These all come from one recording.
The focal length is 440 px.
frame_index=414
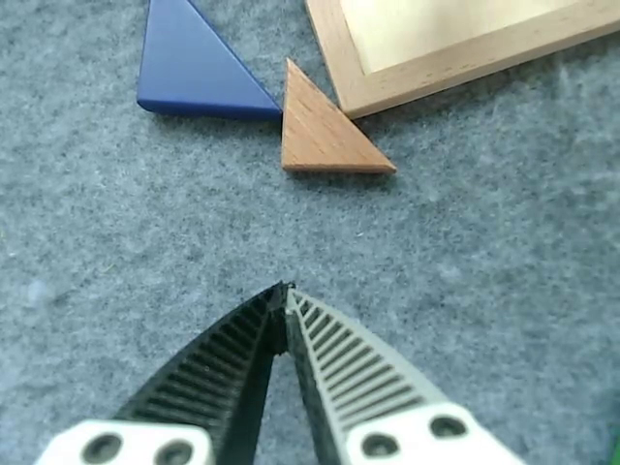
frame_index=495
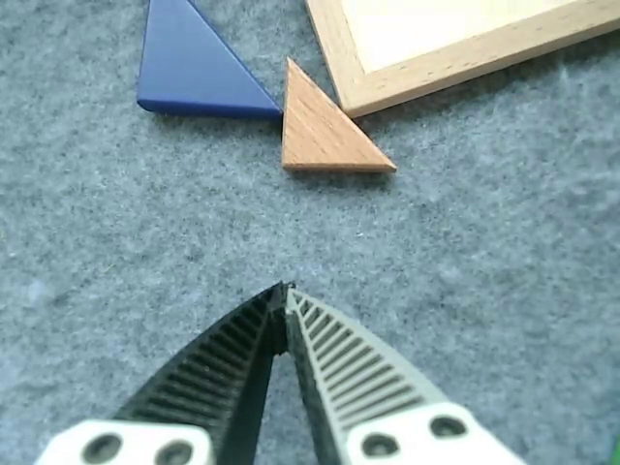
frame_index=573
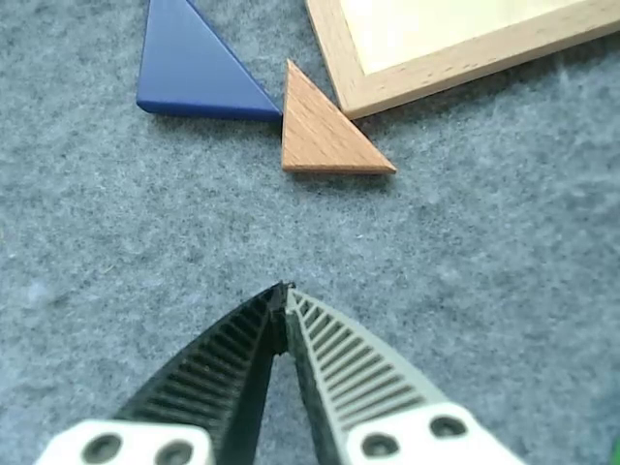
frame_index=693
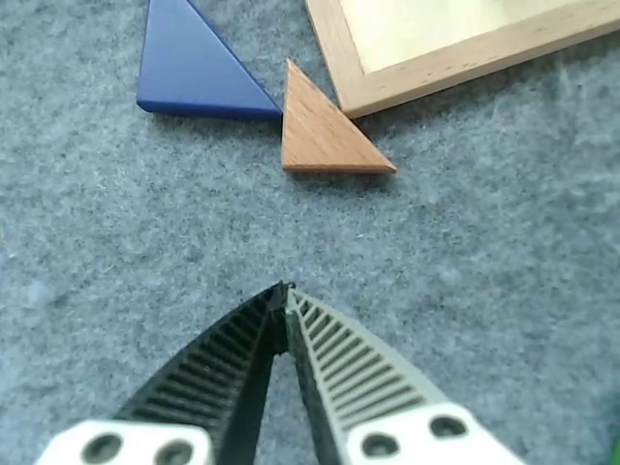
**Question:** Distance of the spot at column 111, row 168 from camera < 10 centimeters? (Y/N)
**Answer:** N

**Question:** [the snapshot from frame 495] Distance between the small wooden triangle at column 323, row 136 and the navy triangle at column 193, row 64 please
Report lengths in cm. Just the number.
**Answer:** 4.7

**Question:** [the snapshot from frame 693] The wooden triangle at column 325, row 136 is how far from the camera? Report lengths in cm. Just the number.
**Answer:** 13.0

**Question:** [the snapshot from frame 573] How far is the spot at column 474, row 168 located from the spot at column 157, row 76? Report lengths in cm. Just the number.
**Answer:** 10.2

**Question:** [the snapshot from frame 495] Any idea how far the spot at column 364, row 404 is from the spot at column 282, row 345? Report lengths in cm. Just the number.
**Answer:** 4.2

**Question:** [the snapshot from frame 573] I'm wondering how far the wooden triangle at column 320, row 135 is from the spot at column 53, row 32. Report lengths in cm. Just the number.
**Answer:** 10.6

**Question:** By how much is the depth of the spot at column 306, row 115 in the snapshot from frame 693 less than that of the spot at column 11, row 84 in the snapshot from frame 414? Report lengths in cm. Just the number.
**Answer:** 2.5

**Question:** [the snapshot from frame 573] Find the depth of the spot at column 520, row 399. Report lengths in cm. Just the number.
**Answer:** 12.5

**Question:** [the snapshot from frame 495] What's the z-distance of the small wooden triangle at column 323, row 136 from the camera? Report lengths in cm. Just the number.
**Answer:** 13.0

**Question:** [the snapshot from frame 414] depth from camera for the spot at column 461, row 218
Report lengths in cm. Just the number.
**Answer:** 13.1

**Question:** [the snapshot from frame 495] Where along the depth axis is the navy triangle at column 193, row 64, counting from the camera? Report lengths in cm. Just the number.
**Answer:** 13.7

